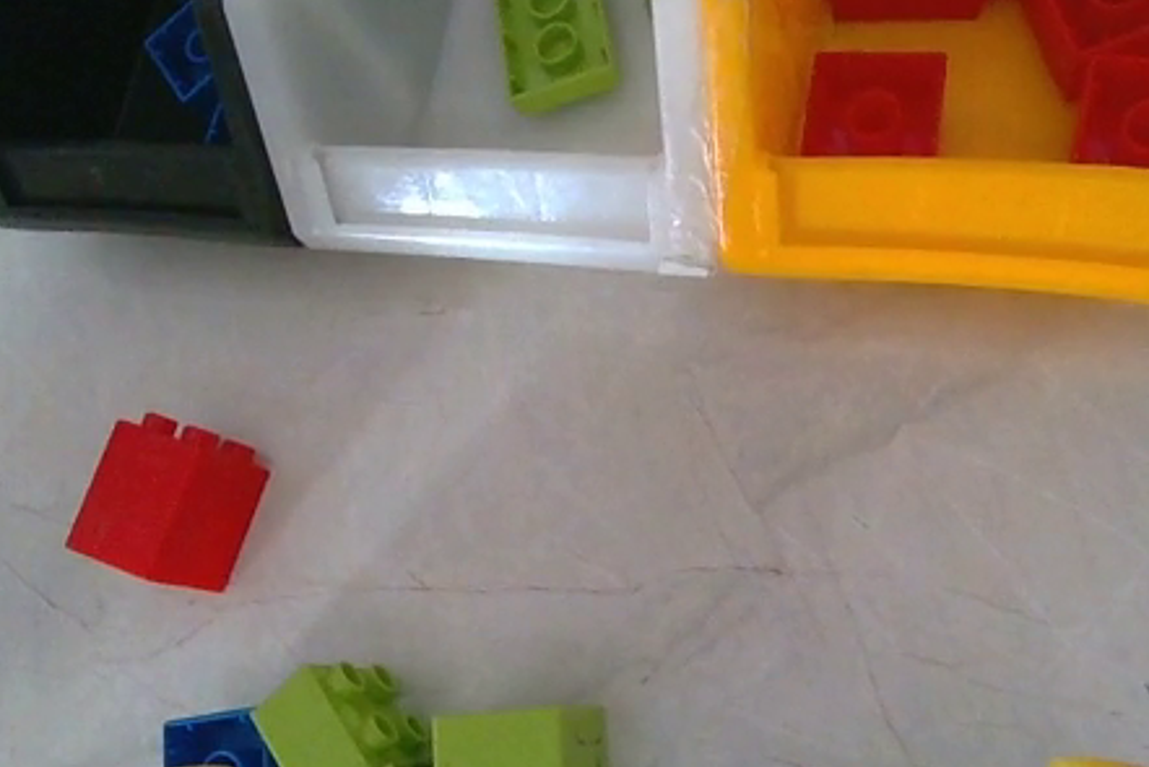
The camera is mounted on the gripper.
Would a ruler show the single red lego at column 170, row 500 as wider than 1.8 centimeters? yes
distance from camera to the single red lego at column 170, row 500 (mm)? 273 millimeters
